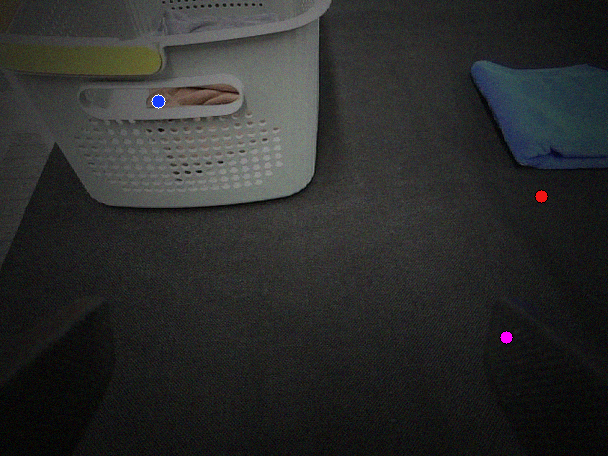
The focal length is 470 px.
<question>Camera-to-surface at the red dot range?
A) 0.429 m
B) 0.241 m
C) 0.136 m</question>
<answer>A</answer>
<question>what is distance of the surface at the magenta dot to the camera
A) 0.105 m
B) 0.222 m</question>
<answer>A</answer>
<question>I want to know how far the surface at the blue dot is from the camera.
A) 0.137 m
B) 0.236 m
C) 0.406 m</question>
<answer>C</answer>
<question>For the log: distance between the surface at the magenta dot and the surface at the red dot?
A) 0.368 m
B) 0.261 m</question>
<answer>A</answer>
